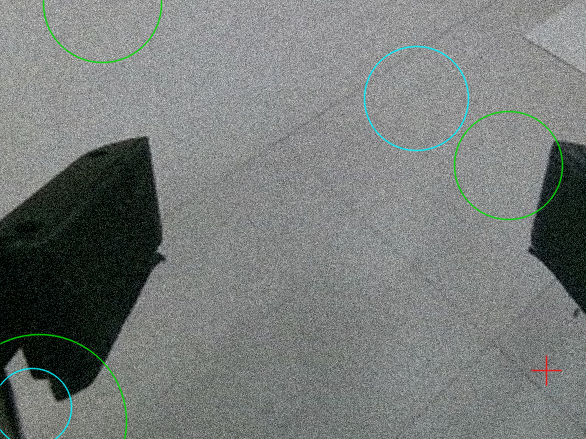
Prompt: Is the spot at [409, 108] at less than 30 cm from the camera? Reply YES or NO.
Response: YES.

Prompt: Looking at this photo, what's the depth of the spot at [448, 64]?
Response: 17.6 cm.

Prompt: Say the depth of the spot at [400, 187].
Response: 15.1 cm.

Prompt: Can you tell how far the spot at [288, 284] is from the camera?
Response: 13.7 cm.

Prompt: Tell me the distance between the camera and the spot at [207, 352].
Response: 12.9 cm.

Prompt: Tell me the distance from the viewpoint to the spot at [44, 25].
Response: 21.0 cm.

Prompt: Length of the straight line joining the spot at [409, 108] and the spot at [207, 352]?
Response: 10.6 cm.

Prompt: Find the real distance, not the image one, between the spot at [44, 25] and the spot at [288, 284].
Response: 16.5 cm.

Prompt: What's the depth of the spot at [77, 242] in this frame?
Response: 7.2 cm.

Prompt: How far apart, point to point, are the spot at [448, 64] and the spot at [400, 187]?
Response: 6.0 cm.

